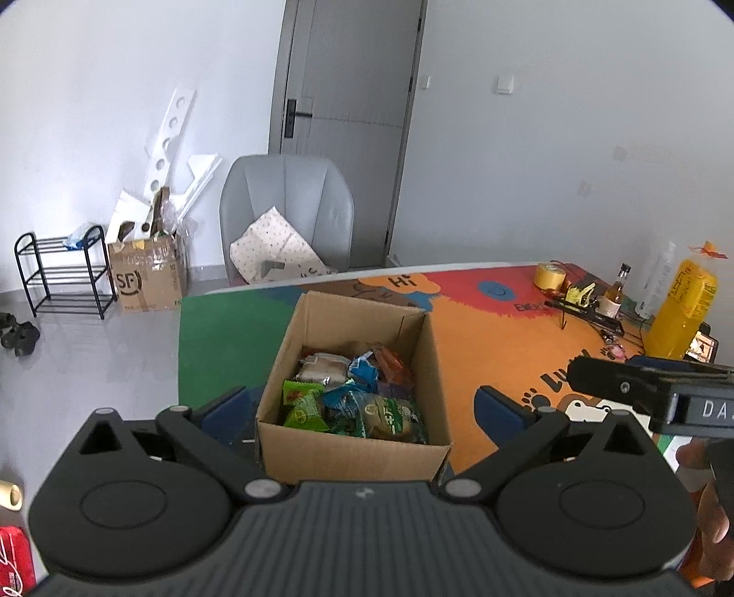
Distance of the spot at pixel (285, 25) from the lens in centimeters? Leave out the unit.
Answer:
131.5
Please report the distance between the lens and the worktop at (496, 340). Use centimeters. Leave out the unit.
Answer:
53.6
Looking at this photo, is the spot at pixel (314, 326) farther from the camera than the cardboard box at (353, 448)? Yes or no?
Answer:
yes
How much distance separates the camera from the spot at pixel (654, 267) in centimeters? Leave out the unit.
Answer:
66.7
